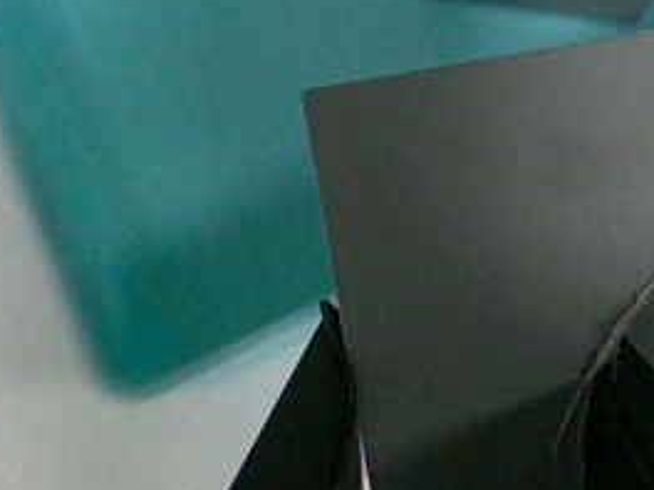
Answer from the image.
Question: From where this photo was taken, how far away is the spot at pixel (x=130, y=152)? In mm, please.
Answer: 385 millimeters.

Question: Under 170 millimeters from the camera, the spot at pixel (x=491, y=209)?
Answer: Yes.

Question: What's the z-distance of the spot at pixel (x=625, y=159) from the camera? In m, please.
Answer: 0.091 meters.

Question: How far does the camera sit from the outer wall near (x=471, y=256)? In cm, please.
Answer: 9.2 centimeters.

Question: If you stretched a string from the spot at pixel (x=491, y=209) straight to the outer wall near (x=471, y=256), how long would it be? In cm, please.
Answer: 0.5 centimeters.

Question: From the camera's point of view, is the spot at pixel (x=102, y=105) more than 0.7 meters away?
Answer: No.

